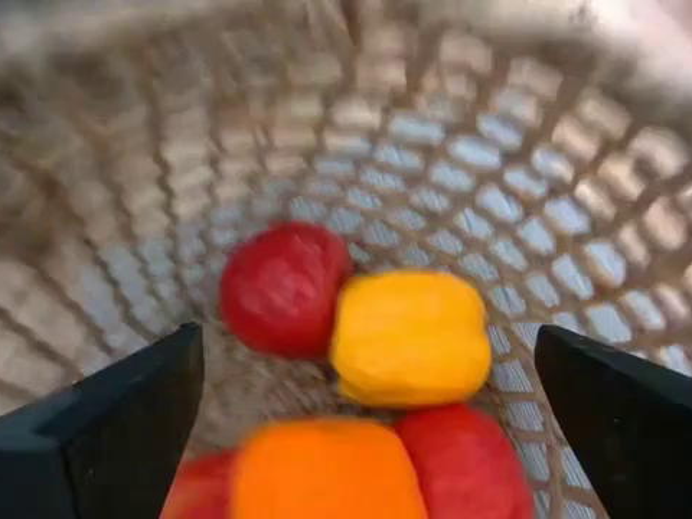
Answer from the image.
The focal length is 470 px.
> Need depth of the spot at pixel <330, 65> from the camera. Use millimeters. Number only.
169
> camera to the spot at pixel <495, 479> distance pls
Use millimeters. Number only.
199
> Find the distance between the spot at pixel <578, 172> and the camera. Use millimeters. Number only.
166
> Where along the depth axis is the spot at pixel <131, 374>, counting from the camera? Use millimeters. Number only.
77
